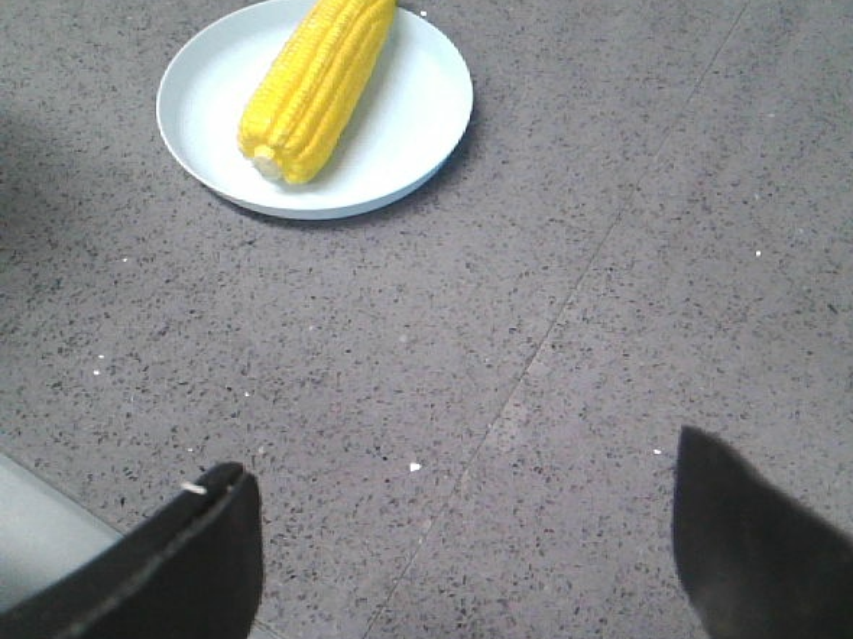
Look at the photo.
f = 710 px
Query: Would moving the gripper ahead by 0.16m leave its fingertips short of the corn? Reply YES or NO.
Result: YES
Query: Should the gripper move down or up in the image to line up with the corn?
Result: Up
Query: Is the corn positioned on the left of my jaws? Reply YES or NO.
Result: YES
